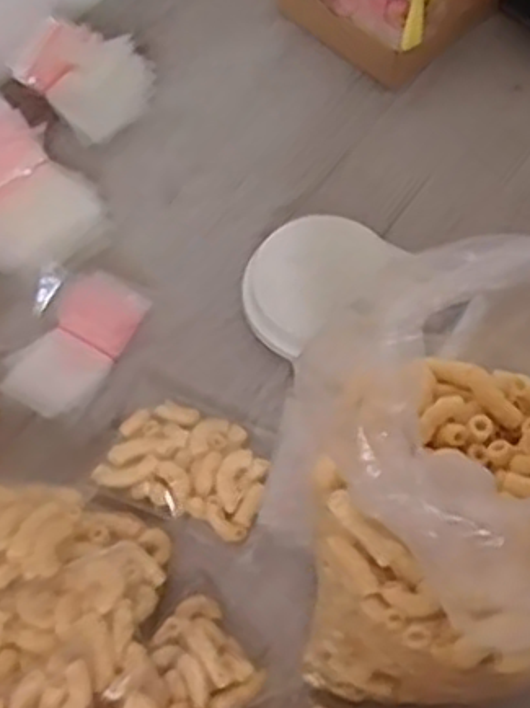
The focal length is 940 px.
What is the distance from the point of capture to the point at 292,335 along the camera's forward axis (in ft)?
2.327

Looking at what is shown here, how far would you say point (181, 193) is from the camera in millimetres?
810

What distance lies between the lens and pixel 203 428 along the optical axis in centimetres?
68.4

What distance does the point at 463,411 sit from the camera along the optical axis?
519 mm

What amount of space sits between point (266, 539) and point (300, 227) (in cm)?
23.7

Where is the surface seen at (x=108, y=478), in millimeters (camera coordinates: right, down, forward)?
(-106, 84, 668)

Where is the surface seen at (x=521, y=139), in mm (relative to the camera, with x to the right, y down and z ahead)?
(229, -192, 811)

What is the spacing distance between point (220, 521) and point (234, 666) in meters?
0.096

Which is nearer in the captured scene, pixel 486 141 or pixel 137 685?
pixel 137 685

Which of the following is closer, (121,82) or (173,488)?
(173,488)

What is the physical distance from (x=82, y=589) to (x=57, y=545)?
0.116 feet

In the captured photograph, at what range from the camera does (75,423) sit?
2.296ft

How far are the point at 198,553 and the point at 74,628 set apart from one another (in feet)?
0.337

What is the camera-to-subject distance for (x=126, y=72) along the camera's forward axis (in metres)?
0.792

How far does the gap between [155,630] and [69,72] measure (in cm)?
44.7

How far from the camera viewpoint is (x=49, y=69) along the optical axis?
0.790 meters

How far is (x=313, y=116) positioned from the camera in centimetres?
84.1

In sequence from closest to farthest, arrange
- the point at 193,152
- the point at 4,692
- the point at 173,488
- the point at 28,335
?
the point at 4,692, the point at 173,488, the point at 28,335, the point at 193,152

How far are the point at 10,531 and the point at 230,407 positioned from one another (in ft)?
0.598

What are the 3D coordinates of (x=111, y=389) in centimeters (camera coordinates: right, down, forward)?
(-11.2, 2.5, 71.5)

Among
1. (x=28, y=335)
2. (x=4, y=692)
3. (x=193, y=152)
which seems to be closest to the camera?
(x=4, y=692)

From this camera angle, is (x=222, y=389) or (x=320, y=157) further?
(x=320, y=157)

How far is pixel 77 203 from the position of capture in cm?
77.7
